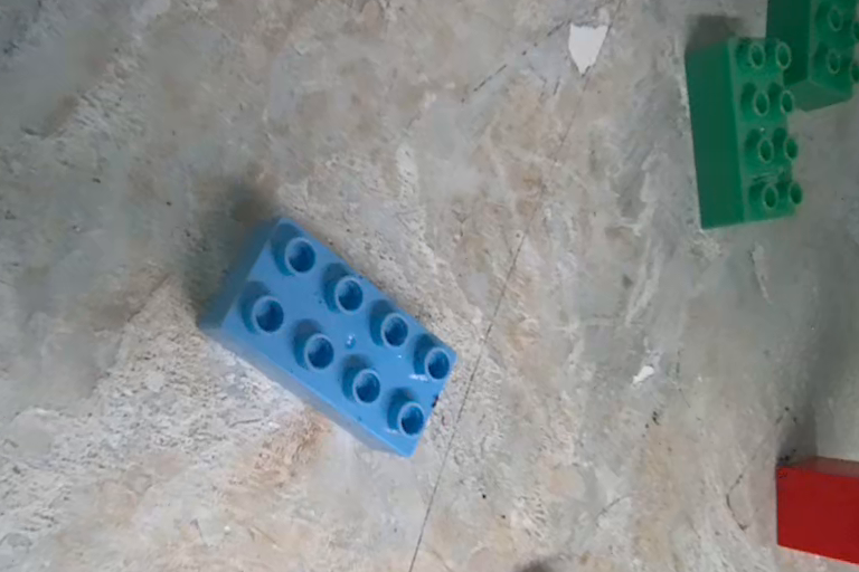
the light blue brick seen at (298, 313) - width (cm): 3.2
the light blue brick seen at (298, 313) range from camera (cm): 18.8
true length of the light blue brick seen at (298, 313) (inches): 2.6
